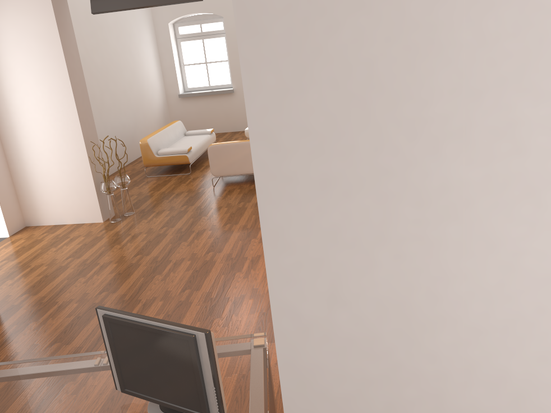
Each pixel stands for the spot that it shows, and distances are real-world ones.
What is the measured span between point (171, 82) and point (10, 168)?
5.97 metres

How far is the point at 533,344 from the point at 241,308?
3248 mm

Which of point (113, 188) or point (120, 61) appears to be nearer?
point (113, 188)

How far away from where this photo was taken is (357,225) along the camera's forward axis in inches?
36.7

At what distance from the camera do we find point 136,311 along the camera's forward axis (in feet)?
13.8

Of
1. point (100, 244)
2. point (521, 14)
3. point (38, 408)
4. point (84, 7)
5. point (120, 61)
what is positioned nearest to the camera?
point (521, 14)

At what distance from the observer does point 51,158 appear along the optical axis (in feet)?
20.8

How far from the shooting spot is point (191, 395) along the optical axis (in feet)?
5.79

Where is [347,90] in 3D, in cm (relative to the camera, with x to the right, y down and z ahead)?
(12, -20, 85)

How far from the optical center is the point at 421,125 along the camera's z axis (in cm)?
86

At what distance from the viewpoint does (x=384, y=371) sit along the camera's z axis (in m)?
1.03

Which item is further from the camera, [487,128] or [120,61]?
[120,61]

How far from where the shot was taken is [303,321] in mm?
1020

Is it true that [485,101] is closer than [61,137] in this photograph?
Yes

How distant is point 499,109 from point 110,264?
492 centimetres

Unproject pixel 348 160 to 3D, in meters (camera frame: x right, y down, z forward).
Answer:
(0.13, -0.08, 0.89)

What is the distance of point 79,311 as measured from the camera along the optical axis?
431 centimetres

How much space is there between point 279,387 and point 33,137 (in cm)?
485

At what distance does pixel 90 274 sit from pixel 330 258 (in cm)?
456

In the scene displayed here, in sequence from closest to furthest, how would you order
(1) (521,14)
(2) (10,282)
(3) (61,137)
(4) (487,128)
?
(1) (521,14) → (4) (487,128) → (2) (10,282) → (3) (61,137)

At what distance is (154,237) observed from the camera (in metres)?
5.82

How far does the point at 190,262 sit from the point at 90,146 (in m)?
2.38

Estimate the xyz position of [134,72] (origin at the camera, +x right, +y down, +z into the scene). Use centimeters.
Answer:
(-291, -276, 1030)
